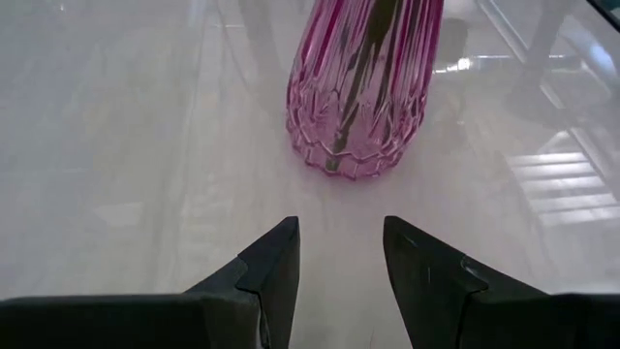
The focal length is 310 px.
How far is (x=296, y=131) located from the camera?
0.517 feet

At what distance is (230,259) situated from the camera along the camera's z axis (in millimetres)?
143

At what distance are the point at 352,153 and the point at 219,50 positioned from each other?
13.4 centimetres

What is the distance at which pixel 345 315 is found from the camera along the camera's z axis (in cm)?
13.5

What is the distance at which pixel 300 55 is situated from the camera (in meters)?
0.136

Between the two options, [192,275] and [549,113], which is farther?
[549,113]

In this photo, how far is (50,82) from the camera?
0.626 ft

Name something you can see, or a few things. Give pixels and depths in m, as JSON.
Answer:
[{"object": "pink vase", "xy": [363, 87], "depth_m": 0.128}]

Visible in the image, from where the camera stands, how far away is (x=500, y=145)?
0.195 m

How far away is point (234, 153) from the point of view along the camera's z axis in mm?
175

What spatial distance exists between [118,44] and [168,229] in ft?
0.492

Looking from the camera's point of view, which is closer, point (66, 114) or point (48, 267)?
point (48, 267)

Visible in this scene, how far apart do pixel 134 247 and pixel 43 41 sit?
17.4cm

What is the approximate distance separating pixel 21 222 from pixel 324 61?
0.512 ft

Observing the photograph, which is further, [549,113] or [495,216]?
[549,113]

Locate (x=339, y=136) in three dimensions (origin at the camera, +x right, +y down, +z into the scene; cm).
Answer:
(1.2, -1.9, 14.5)

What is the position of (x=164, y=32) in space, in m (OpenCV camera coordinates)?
(-0.108, -0.106, 0.226)

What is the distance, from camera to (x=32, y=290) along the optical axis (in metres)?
0.129
